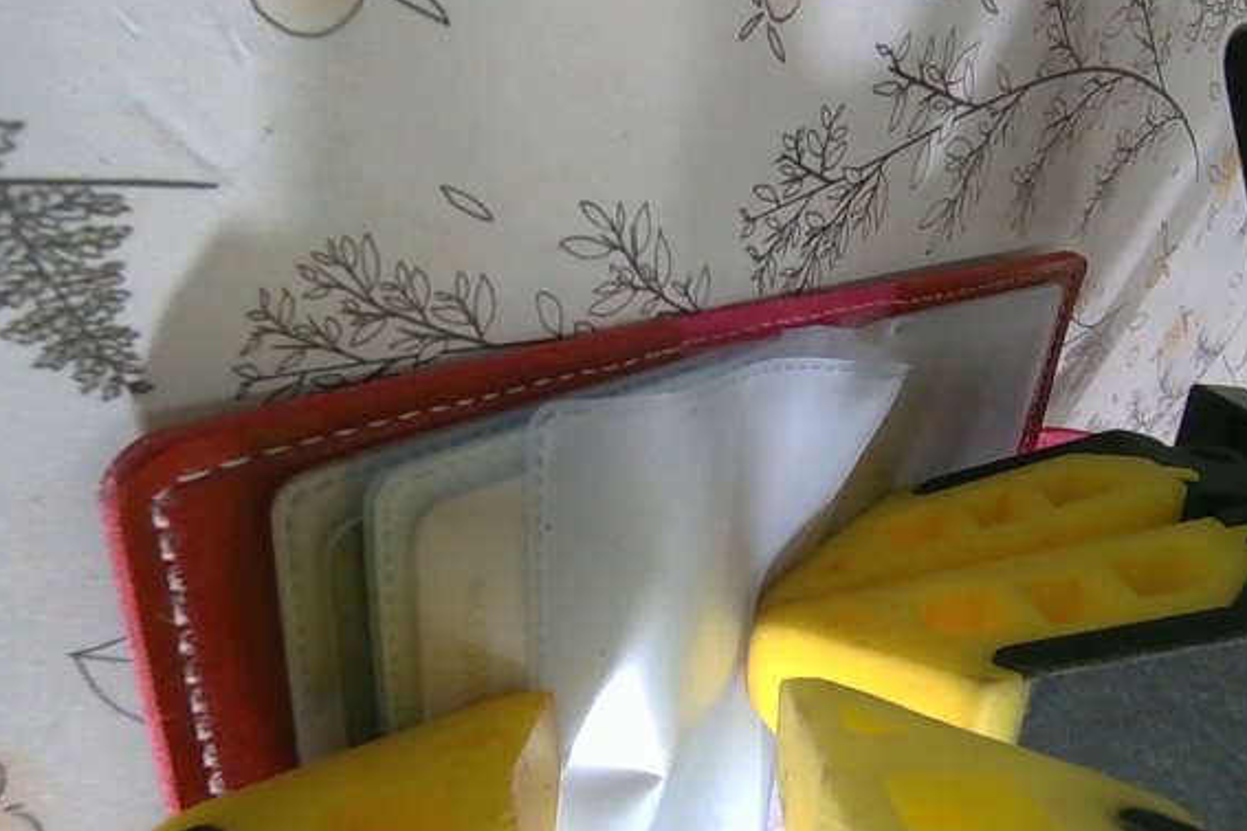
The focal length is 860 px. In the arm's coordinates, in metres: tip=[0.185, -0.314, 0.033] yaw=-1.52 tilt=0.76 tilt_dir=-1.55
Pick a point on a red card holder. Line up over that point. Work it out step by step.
Red card holder: at (188, 493)
Where the gripper would land: (604, 675)
Gap right in the picture: about -0.036 m
Gap up in the picture: about 0.039 m
Picture right, in the arm's axes = (cos(yaw), sin(yaw)) = (cos(-1.52), sin(-1.52)) = (0.051, -0.999)
Picture up, in the arm's axes = (-sin(yaw), cos(yaw)) = (0.999, 0.051)
Move = gap right * picture right + gap up * picture up = -0.036 * (0.051, -0.999) + 0.039 * (0.999, 0.051) = (0.037, 0.038) m
New position = tip + move = (0.185, -0.314) + (0.037, 0.038) = (0.222, -0.276) m
Length of the move = sqrt(0.037^2 + 0.038^2) = 0.053 m
Lined up before moving (within 0.02 m)? 0.053 >= 0.02, so no
